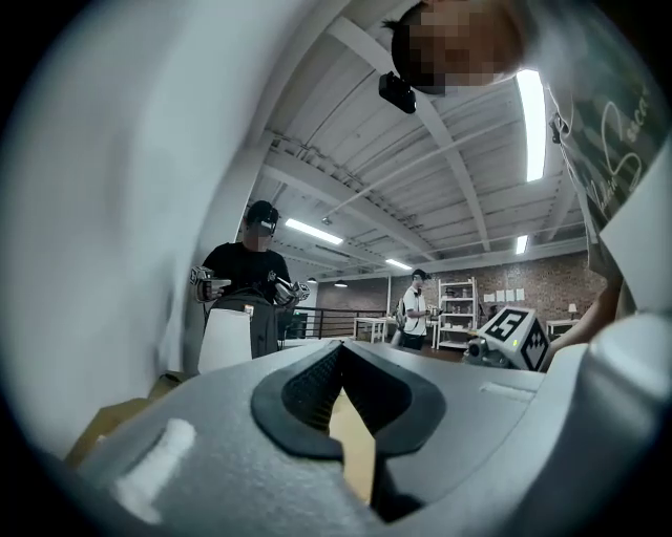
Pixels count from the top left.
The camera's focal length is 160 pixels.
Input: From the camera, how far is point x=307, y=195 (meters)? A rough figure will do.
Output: 2.72 m.
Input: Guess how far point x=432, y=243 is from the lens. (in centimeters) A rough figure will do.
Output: 413 cm.
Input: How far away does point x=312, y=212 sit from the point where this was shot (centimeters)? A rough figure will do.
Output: 327 cm.
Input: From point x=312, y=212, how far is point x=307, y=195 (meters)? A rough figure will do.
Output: 0.56 m.
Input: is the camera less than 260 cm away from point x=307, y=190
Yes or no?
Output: Yes.
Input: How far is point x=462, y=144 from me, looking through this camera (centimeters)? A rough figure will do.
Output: 127 cm.
